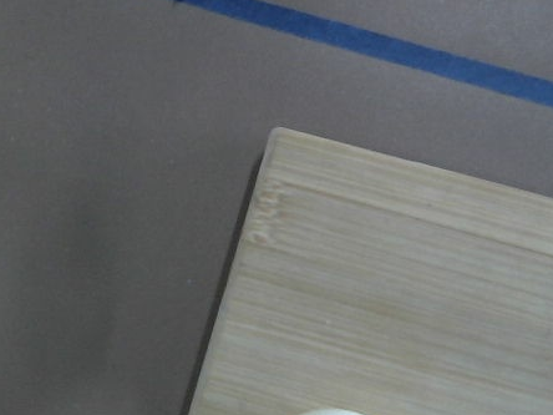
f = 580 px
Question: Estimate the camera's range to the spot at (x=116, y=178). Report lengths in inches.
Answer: 8.3 inches

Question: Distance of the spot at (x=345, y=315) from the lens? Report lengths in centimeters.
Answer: 18.8 centimeters

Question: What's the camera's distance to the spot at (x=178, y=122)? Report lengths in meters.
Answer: 0.215 meters

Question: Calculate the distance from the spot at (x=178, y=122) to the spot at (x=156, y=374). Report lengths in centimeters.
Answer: 9.1 centimeters

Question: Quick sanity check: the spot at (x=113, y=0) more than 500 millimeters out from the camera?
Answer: No

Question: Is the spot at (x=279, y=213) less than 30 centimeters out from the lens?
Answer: Yes

